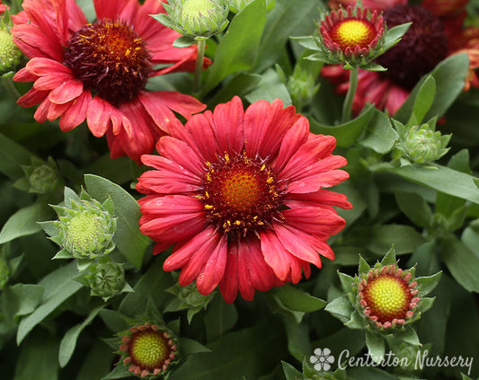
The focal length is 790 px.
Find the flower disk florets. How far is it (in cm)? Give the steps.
Location: (110, 59)
Endpoints: (75, 31), (144, 87)
Size in pixels = √((144 − 75)² + (87 − 31)²) = 89 px
True size ≈ 3.3 cm
Distance from the camera = focal length × true size ÷ size in pixels = 790 × 3.3 ÷ 89 = 29.3 cm
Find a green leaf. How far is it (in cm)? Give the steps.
Location: (124, 216)
Endpoints: (96, 175), (142, 261)
Size in pixels = √((142 − 96)² + (261 − 175)²) = 98 px
True size ≈ 3.5 cm
Distance from the camera = focal length × true size ÷ size in pixels = 790 × 3.5 ÷ 98 = 28.2 cm
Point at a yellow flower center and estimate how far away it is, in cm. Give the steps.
Location: (240, 194)
Endpoints: (206, 163), (271, 220)
Size in pixels = √((271 − 206)² + (220 − 163)²) = 86 px
True size ≈ 3.1 cm
Distance from the camera = focal length × true size ÷ size in pixels = 790 × 3.1 ÷ 86 = 28.5 cm
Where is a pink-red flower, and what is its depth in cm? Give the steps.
Location: (243, 198)
Endpoints: (140, 228), (345, 163)
Size in pixels = √((345 − 140)² + (228 − 163)²) = 215 px
True size ≈ 7.5 cm
Distance from the camera = focal length × true size ÷ size in pixels = 790 × 7.5 ÷ 215 = 27.6 cm
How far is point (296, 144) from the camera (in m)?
0.279
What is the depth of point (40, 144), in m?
0.332
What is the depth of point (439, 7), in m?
0.391
